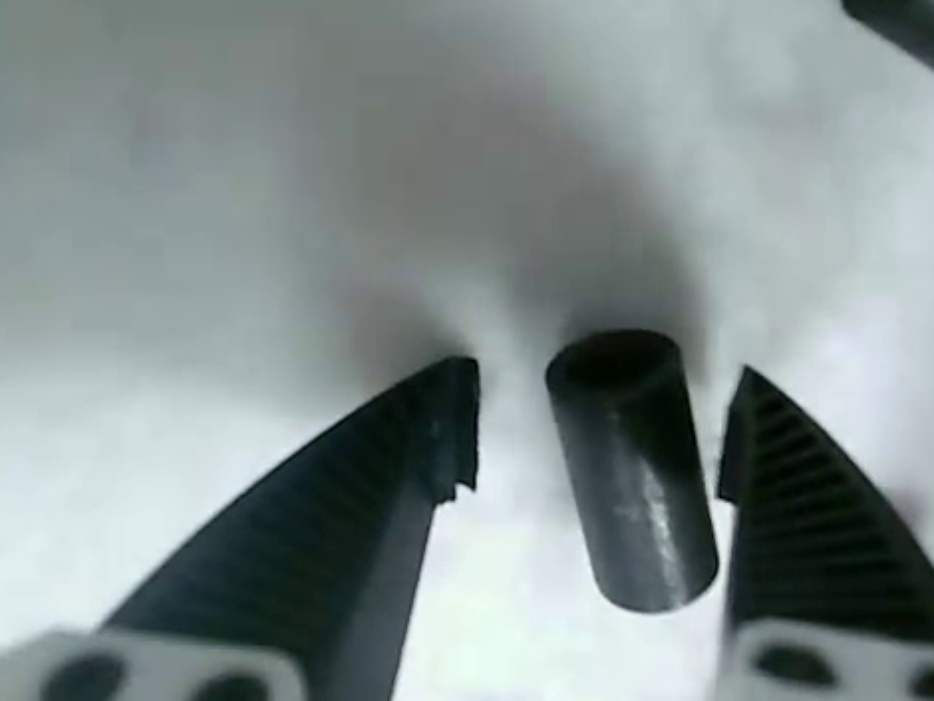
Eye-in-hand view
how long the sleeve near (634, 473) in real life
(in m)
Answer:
~0.037 metres
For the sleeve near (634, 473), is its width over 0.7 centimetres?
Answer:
Yes
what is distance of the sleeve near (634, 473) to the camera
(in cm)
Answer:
~11.2 centimetres
